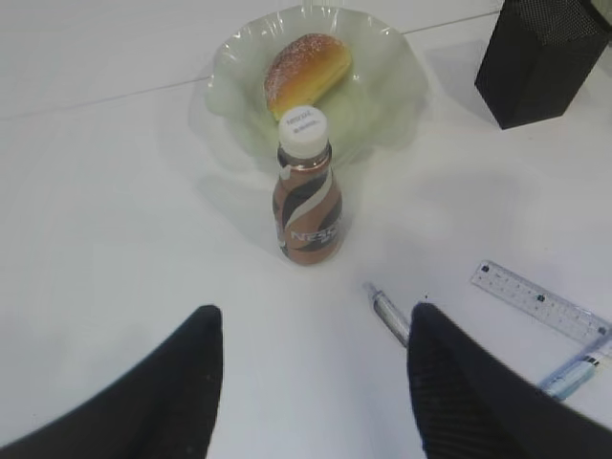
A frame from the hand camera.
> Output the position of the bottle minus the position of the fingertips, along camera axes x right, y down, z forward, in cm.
(-0.2, -4.1, 22.1)
